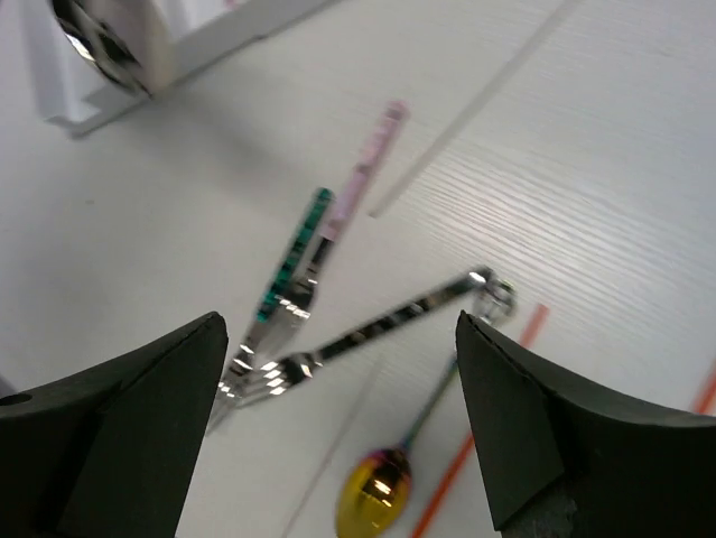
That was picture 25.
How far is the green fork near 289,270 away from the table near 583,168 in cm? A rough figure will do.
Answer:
Roughly 22 cm.
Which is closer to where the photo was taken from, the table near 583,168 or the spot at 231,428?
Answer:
The table near 583,168.
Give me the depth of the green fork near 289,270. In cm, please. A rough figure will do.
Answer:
Roughly 34 cm.
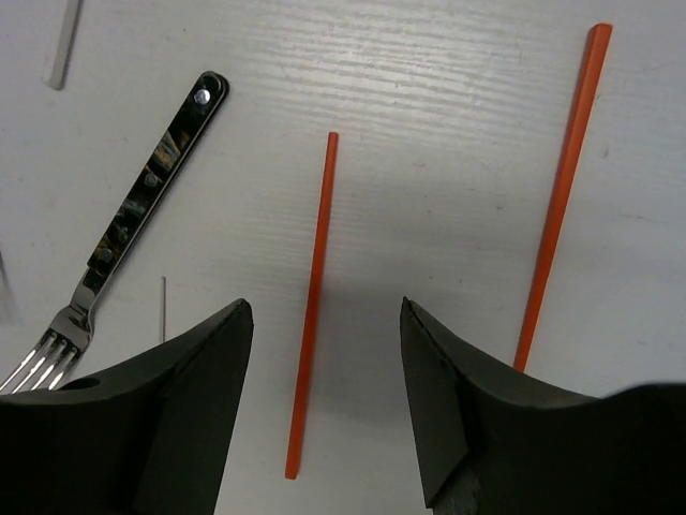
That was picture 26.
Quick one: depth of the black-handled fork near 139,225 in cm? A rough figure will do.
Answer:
Roughly 21 cm.
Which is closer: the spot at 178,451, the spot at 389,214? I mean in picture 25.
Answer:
The spot at 178,451.
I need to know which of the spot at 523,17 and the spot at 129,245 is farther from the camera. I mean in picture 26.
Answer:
The spot at 129,245.
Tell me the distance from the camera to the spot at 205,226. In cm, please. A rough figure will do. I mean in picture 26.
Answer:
Roughly 21 cm.
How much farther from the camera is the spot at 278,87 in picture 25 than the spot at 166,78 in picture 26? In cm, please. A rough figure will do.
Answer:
17 cm.
